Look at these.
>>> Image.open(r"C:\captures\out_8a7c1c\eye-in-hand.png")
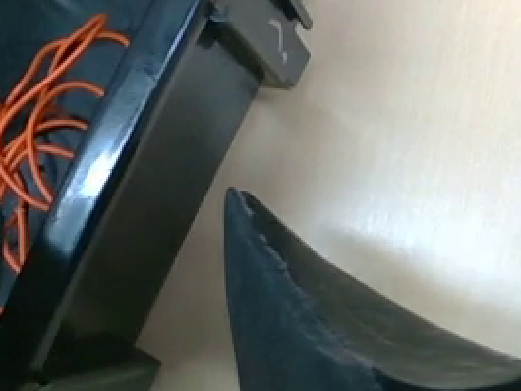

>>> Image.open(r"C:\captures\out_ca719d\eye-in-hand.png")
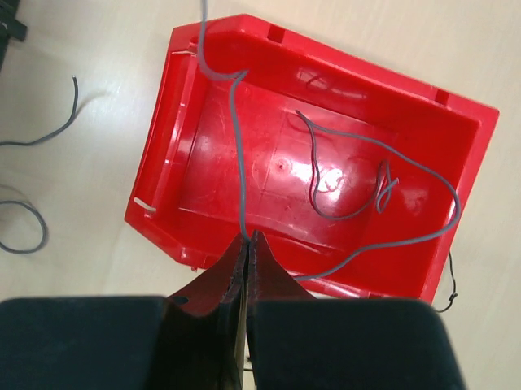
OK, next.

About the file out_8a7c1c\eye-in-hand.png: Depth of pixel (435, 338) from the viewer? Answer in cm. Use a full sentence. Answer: Pixel (435, 338) is at a depth of 8.5 centimeters.
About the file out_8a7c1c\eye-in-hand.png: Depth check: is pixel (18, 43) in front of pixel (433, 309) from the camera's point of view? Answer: Nope.
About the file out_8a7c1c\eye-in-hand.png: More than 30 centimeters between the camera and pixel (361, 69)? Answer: Nope.
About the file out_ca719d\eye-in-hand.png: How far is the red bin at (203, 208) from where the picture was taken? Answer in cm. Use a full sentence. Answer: The red bin at (203, 208) sits 22.5 centimeters from the camera.
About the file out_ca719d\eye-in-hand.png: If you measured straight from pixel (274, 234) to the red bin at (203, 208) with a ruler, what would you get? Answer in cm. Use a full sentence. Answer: The red bin at (203, 208) lies at a distance from pixel (274, 234) of about 5.5 centimeters.
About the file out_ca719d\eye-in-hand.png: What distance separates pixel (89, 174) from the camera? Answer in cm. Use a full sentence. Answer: Along the camera's viewing axis, pixel (89, 174) is 21.5 centimeters out.
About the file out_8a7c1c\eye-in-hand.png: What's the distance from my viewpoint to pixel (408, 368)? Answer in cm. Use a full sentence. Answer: The camera's distance to pixel (408, 368) comes out to 7.1 centimeters.
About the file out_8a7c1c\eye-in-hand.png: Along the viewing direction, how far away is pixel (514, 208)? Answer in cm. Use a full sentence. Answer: The image puts pixel (514, 208) at a depth of 19.0 centimeters.
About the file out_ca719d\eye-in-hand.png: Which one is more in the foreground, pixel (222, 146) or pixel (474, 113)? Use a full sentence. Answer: Of pixel (474, 113) and pixel (222, 146), the one nearer the lens is pixel (474, 113).
